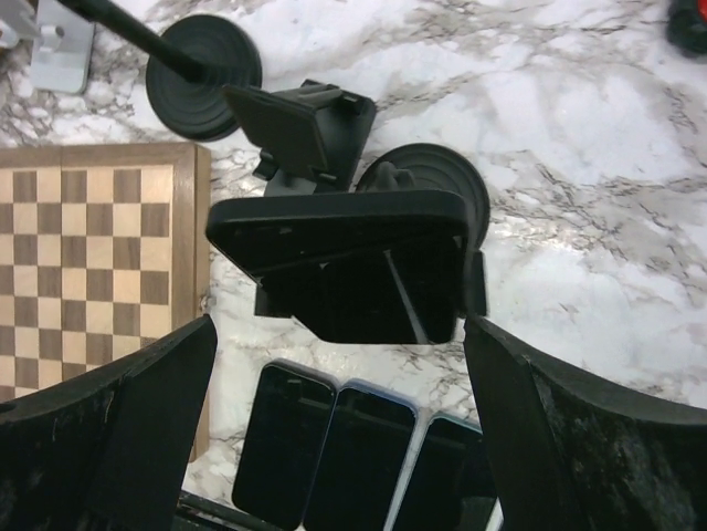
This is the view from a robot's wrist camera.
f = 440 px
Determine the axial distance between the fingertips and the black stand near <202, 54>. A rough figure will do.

About 31 cm.

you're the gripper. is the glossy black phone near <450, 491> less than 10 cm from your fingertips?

No

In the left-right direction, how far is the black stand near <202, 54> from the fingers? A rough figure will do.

Around 13 cm to the left.

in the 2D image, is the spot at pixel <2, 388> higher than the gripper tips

No.

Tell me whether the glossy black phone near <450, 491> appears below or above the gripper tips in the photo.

In the photo, the glossy black phone near <450, 491> is below the gripper tips.

